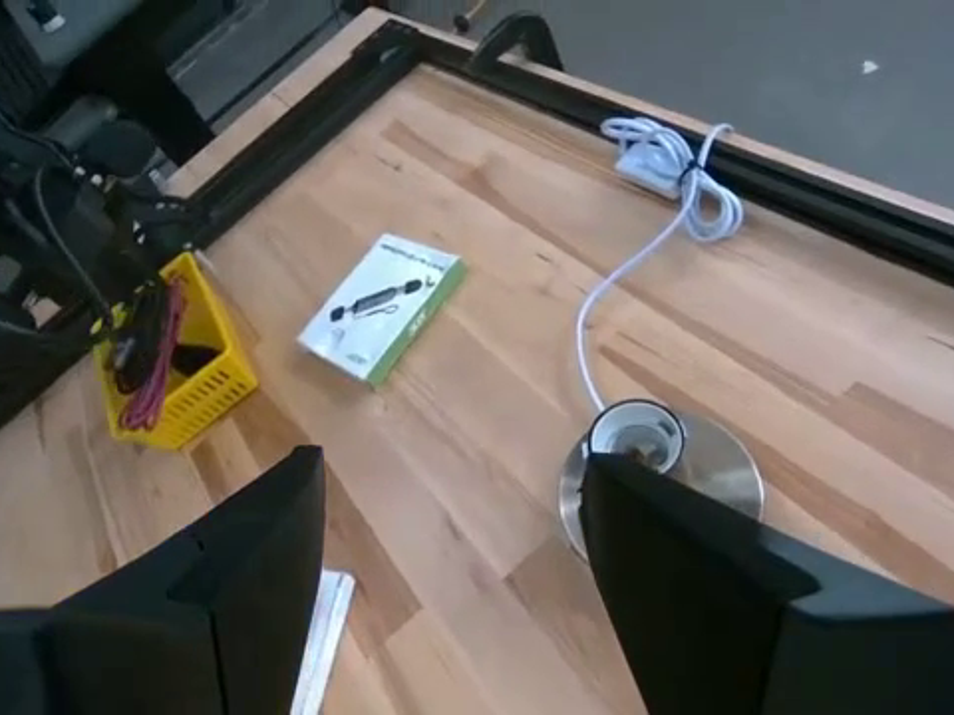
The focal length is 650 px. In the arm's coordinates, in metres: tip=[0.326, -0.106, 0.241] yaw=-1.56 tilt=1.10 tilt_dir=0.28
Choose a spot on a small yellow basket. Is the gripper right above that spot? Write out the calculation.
Small yellow basket: at (199, 398)
Spot straight below the gripper: below the image
Gap right in the image ≈ -0.292 m
Gap up in the image ≈ 0.232 m
Image right, in the arm's axes = (cos(yaw), sin(yaw)) = (cos(-1.56), sin(-1.56)) = (0.011, -1.000)
Image up, in the arm's axes = (-sin(yaw), cos(yaw)) = (1.000, 0.011)
Move = gap right · image right + gap up · image up = -0.292 · (0.011, -1.000) + 0.232 · (1.000, 0.011) = (0.229, 0.295) m
Target = tip + move = (0.326, -0.106) + (0.229, 0.295) = (0.555, 0.189) m
Distance to move = √(0.229² + 0.295²) = 0.373 m
Lined up (within 0.02 m)? 0.373 ≥ 0.02, so no
